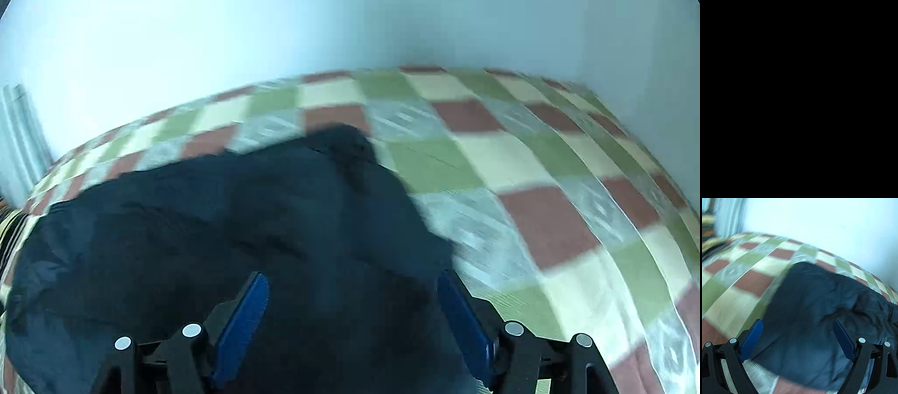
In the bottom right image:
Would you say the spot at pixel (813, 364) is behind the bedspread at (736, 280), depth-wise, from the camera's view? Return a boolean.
False
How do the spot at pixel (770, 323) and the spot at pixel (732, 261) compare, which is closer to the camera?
The spot at pixel (770, 323).
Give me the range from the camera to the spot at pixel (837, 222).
0.406 m.
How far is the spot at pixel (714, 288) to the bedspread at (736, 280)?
0.069 m.
